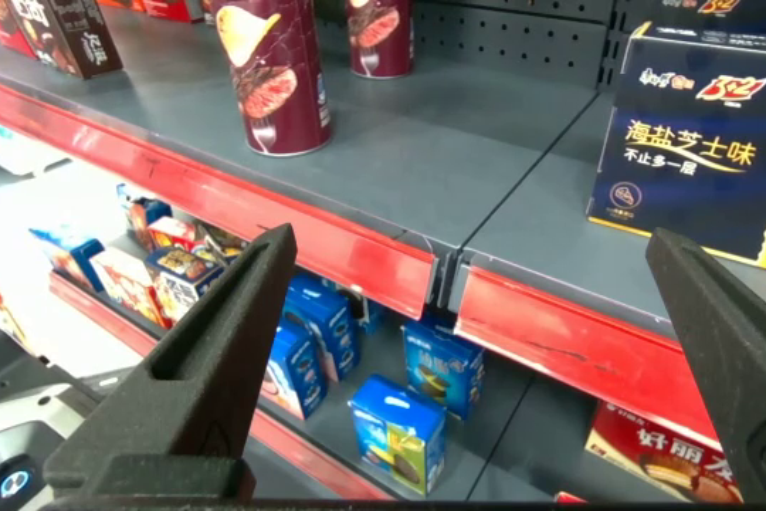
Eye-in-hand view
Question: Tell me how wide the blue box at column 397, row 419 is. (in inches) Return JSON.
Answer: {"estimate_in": 5.1}

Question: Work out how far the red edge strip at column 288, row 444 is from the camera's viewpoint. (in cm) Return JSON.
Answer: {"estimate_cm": 64.9}

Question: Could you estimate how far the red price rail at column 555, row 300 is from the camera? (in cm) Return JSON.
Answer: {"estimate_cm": 25.3}

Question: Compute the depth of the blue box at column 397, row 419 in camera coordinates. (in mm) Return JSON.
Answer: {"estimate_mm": 510}

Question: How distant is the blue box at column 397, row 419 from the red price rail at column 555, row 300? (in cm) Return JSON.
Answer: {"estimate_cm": 32.2}

